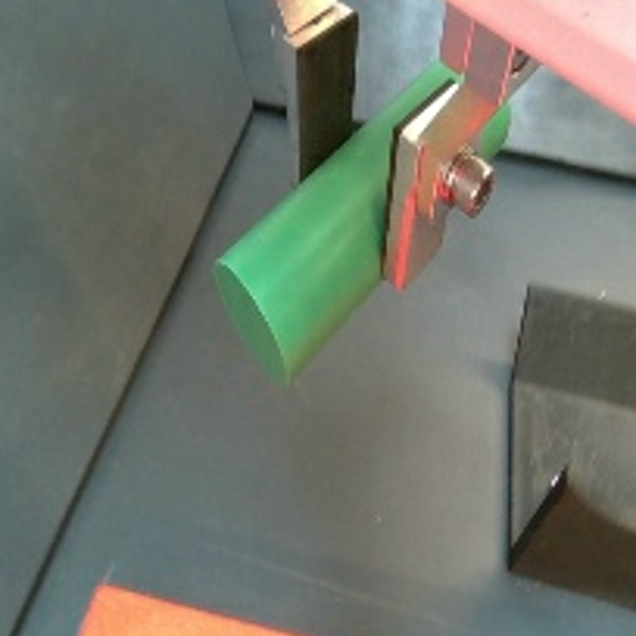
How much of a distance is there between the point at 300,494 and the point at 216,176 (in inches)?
7.11

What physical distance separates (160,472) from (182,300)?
0.279ft

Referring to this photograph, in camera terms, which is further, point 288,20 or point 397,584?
point 397,584

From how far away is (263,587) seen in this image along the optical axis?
22.5 centimetres

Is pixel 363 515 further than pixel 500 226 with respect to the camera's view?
No

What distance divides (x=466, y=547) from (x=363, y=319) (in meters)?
0.112

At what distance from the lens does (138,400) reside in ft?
0.893

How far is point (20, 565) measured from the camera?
0.721 ft

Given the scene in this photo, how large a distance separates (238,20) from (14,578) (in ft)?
1.030

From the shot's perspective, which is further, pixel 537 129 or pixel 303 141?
pixel 537 129

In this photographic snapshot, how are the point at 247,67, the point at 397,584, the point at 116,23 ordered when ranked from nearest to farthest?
the point at 397,584
the point at 116,23
the point at 247,67

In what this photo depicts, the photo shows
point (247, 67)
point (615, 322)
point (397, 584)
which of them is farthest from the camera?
point (247, 67)

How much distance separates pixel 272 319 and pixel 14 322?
0.173 metres

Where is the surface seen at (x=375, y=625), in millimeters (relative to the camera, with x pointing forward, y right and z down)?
(216, 26, 102)

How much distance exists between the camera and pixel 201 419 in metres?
0.266

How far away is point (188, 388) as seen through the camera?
10.84 inches

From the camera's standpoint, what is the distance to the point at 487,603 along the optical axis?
0.718 feet

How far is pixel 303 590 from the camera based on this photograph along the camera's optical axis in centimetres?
22.4

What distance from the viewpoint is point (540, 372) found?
26.1 centimetres

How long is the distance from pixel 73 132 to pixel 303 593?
22.0cm

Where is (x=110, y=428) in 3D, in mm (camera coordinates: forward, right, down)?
(265, -111, 45)

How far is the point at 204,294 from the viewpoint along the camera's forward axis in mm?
306

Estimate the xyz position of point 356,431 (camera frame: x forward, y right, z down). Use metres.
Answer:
(0.260, 0.021, 0.045)
